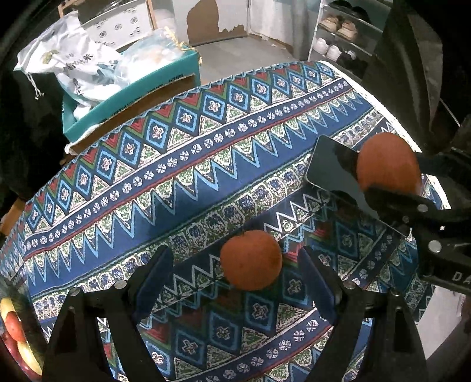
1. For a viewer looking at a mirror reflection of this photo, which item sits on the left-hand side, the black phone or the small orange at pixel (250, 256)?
the black phone
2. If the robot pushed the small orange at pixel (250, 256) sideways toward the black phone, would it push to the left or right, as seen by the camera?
right
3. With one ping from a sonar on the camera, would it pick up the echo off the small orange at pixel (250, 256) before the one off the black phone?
yes
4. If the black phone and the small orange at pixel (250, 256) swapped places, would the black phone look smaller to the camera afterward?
no
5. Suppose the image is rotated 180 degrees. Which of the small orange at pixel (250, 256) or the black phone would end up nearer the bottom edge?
the black phone
